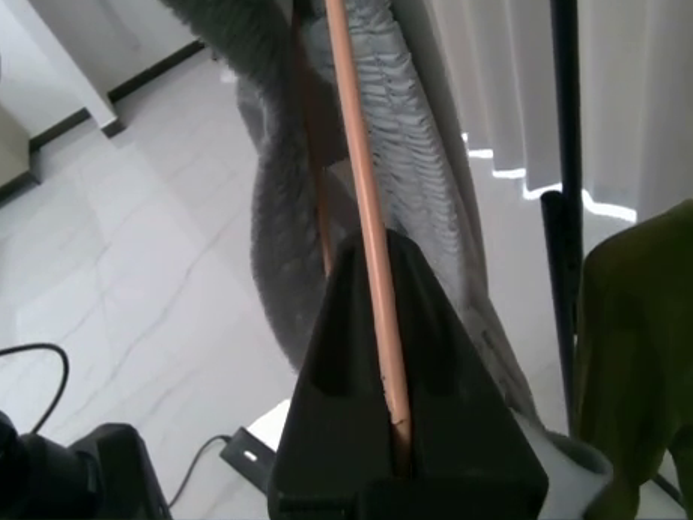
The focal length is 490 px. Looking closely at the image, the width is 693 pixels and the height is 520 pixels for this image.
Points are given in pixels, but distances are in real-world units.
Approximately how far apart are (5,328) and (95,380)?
83.6 cm

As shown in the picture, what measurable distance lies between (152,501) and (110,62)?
3.84 metres

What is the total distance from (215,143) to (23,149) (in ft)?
5.12

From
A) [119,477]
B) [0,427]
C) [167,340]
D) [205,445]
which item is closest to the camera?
[0,427]

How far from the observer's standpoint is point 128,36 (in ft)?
11.41

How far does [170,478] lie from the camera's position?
137.3 cm

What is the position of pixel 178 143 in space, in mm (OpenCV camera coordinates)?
(-1035, -714, 2926)

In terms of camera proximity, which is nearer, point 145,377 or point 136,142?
point 145,377

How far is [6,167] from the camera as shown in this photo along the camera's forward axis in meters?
3.08

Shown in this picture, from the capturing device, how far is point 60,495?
0.40 meters

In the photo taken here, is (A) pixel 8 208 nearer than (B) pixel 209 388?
No

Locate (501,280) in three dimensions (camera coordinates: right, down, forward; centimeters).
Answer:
(46.1, 6.0, 146.5)

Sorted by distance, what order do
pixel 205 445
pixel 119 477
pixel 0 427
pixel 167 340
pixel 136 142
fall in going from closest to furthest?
pixel 0 427 → pixel 119 477 → pixel 205 445 → pixel 167 340 → pixel 136 142

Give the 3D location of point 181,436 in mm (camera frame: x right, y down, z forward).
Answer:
(-508, 540, 1465)

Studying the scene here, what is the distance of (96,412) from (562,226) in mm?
1658

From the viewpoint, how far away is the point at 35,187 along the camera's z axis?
3.31m

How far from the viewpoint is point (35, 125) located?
3.39 meters

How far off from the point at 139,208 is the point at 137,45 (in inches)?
67.61

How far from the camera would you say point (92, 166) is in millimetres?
3189

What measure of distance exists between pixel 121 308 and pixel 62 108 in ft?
7.21

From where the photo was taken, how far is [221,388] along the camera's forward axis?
5.043 ft

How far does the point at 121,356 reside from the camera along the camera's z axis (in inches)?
71.78
